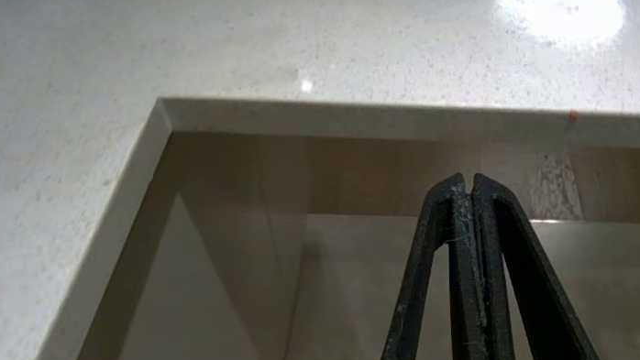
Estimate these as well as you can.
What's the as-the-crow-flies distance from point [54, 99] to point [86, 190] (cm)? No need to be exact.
About 12 cm
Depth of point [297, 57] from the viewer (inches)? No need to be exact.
About 22 in
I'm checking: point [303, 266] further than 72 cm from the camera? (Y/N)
Y
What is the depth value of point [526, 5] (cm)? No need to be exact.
About 59 cm
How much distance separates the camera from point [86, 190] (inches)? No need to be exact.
About 18 in
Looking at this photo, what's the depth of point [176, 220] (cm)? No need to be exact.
About 61 cm
